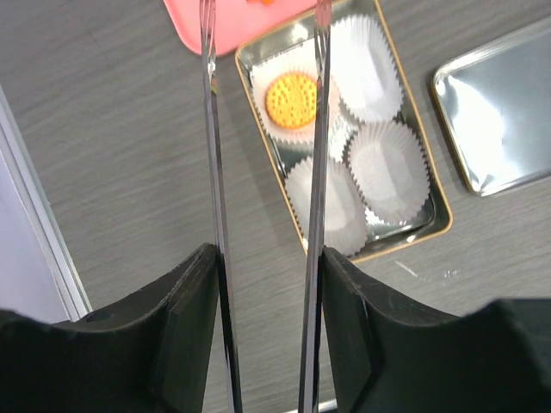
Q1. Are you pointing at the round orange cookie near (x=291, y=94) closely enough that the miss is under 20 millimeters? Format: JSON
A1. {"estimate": false}

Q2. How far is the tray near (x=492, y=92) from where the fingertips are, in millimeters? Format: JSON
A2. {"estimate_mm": 258}

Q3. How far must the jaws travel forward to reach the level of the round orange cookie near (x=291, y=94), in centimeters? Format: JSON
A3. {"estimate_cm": 18.2}

